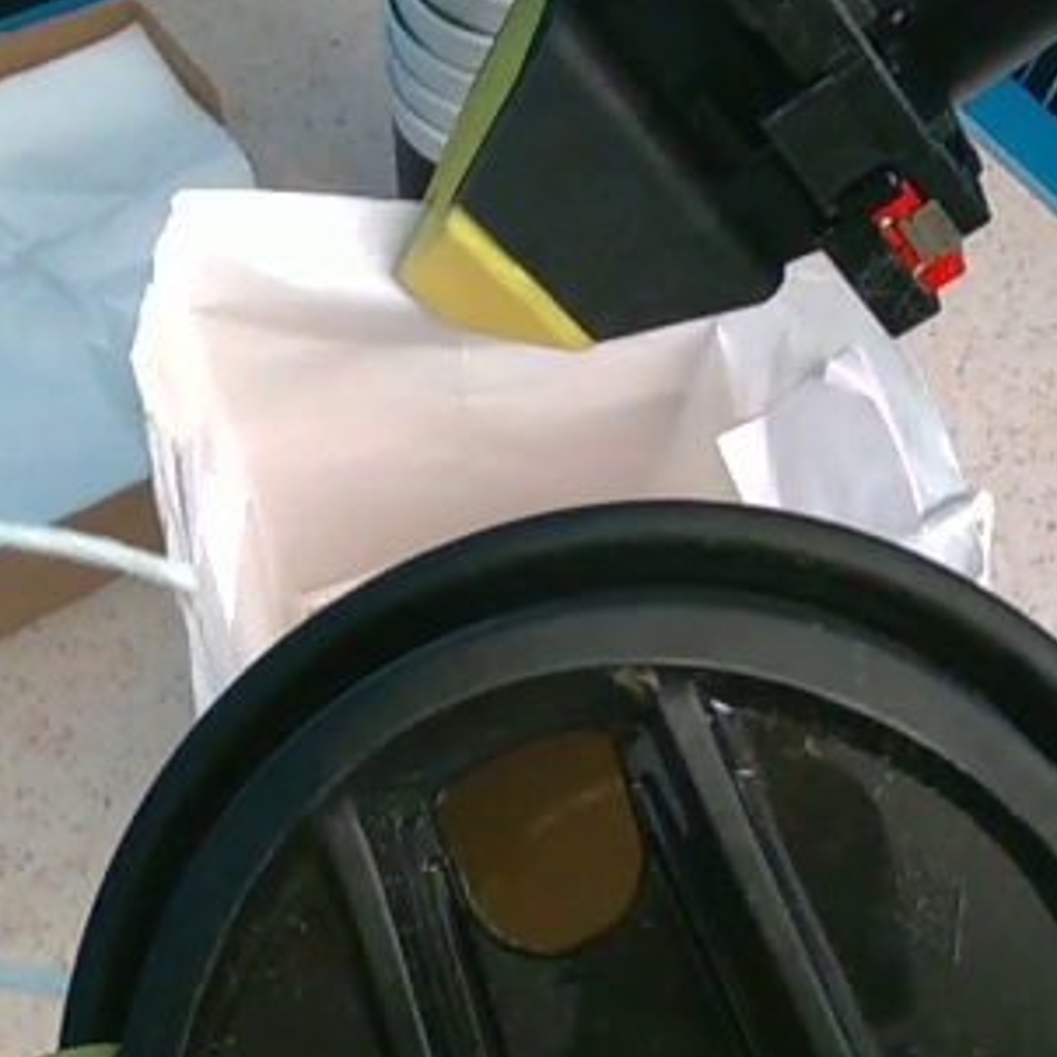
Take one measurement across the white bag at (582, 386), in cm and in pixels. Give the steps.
Physical size ≈ 14.1 cm
Endpoints: (156, 455), (888, 337)
Size in the image = √((888 - 156)² + (455 - 337)²) = 741 px
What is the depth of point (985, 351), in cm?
64.0
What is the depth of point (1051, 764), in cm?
8.8
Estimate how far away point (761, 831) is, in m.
0.087
